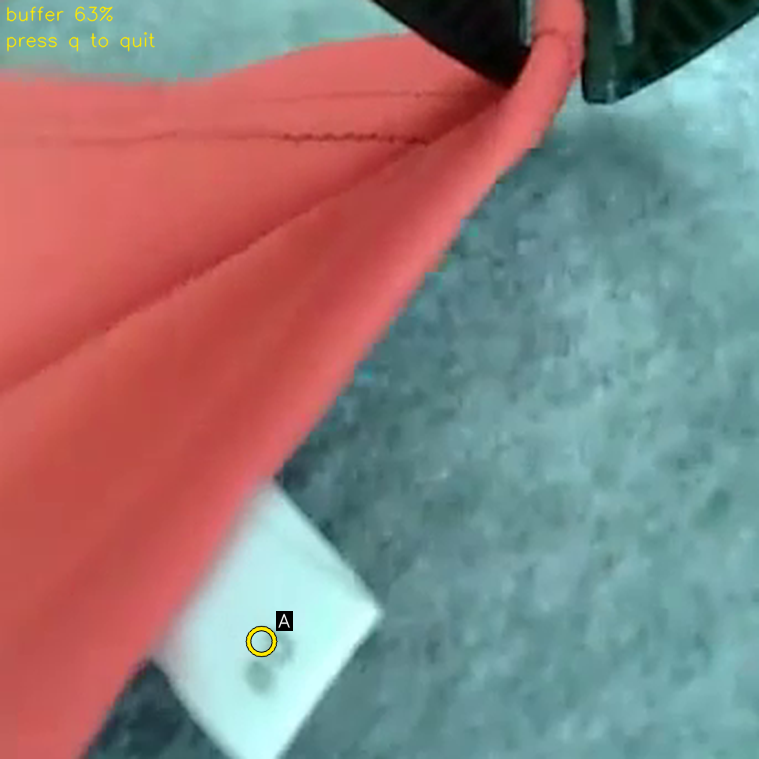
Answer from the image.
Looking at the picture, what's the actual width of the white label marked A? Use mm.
16
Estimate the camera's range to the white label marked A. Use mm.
97
